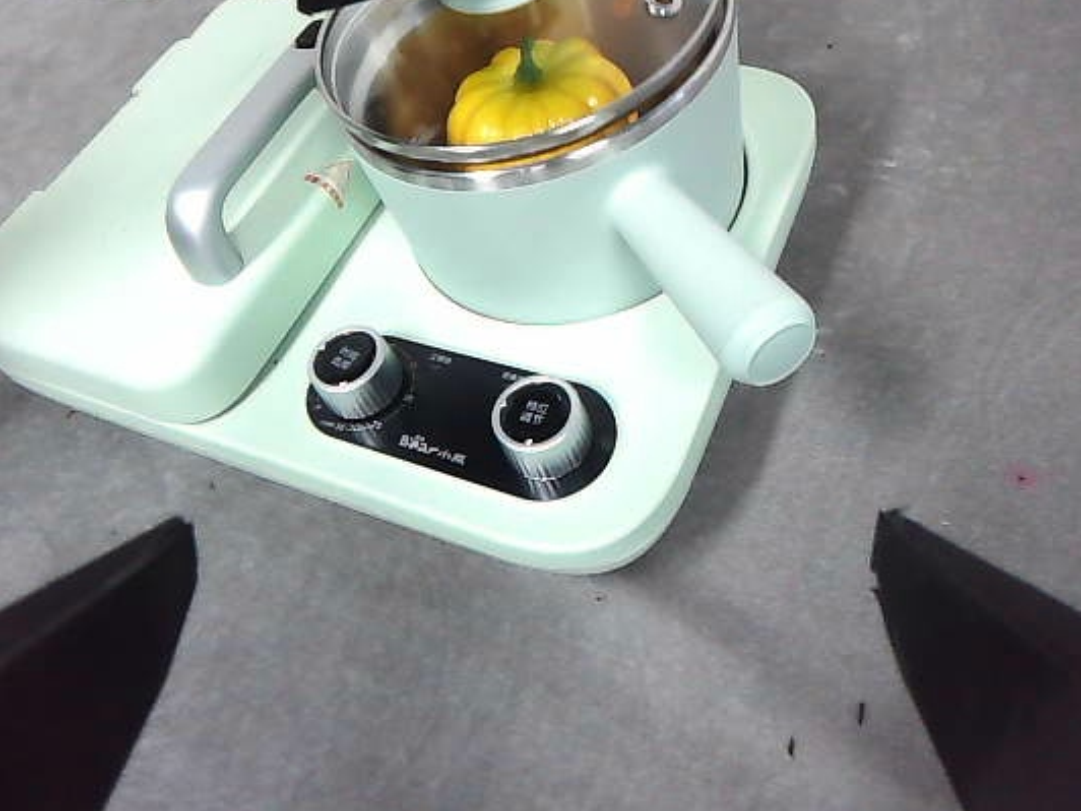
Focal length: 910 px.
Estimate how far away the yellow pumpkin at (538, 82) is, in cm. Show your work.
Real size ≈ 6.9 cm
Opposite edges: (449, 116), (603, 59)
Size in pixels = sqrt((603 - 449)^2 + (116 - 59)^2) = 164 px
Depth = focal length * real size / size in pixels = 910 * 6.9 / 164 = 38.3 cm
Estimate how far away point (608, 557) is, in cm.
31.5
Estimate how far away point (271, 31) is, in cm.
49.3
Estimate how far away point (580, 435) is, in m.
0.325
